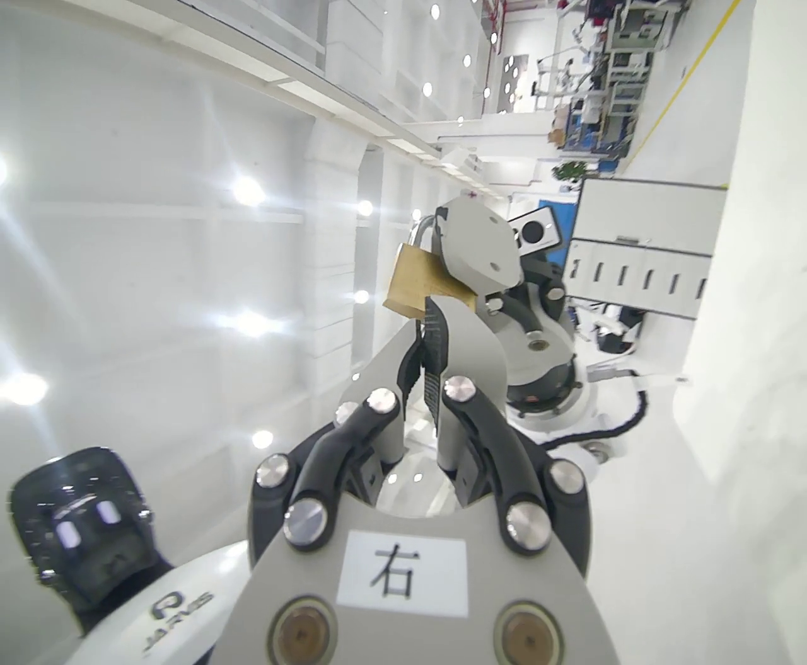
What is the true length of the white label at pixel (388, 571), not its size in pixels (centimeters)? I'd say 2 cm.
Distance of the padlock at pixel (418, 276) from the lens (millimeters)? The depth is 159 mm.
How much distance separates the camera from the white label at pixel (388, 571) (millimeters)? 54 mm, roughly.
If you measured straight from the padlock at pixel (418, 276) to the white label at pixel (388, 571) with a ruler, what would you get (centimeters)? It's about 13 cm.
